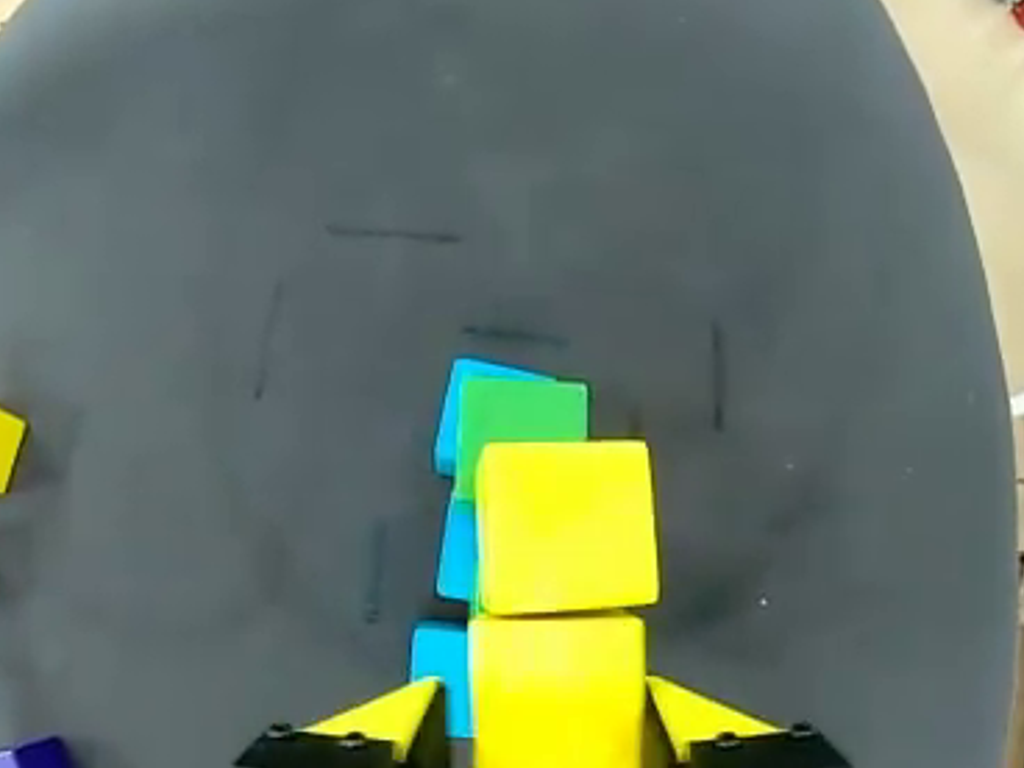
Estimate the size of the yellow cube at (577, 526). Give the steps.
Real size ≈ 3.0 cm
Edge pixels: (480, 530), (652, 524)
Size in pixels = √((652 - 480)² + (530 - 524)²) = 172 px
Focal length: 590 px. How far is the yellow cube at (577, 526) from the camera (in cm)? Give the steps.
Distance from the camera = focal length × real size / size in pixels = 590 × 3.0 / 172 = 10.3 cm
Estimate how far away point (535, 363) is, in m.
0.20
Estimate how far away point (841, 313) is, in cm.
22.7
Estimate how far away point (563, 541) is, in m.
0.10
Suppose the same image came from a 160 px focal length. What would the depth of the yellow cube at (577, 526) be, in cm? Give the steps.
Distance from the camera = focal length × real size / size in pixels = 160 × 3.0 / 172 = 2.8 cm
